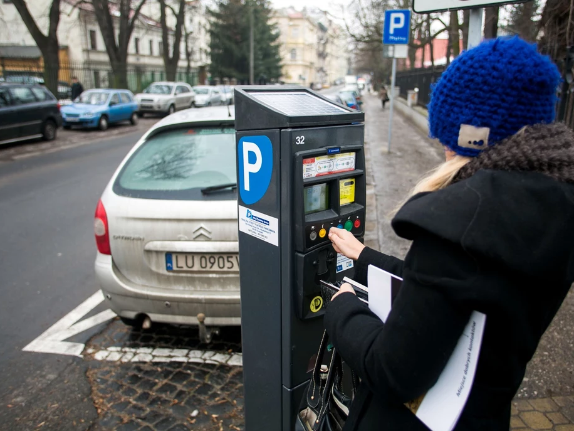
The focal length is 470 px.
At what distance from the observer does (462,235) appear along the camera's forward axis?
0.99m

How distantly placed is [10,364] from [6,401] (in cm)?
50

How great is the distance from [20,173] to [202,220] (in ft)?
28.6

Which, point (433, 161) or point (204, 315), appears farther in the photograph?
point (433, 161)

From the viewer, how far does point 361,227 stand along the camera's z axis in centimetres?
211

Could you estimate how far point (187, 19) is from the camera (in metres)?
54.7

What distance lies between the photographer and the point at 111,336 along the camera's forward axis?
3.81 meters

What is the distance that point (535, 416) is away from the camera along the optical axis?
2622mm

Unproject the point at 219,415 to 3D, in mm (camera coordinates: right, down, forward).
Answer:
(-409, 1216, 2844)

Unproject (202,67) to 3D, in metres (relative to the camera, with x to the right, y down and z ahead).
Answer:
(-7.42, -12.93, 40.93)

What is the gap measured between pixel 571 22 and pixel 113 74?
2423 cm

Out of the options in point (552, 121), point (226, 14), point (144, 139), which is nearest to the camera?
point (552, 121)

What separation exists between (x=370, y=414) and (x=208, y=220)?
2022 millimetres

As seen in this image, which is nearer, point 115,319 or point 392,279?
point 392,279

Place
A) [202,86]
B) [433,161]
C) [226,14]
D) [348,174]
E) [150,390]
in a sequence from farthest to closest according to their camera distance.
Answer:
1. [226,14]
2. [202,86]
3. [433,161]
4. [150,390]
5. [348,174]

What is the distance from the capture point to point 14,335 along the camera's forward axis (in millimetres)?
3839

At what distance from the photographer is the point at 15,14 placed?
3824 centimetres

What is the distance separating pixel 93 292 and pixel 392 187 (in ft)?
17.7

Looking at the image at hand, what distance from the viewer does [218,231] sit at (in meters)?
3.14

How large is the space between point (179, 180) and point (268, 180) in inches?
71.6

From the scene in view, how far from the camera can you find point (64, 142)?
14789 millimetres

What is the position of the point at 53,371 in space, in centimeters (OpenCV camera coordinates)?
(-164, 110, 332)

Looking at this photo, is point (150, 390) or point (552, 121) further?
point (150, 390)
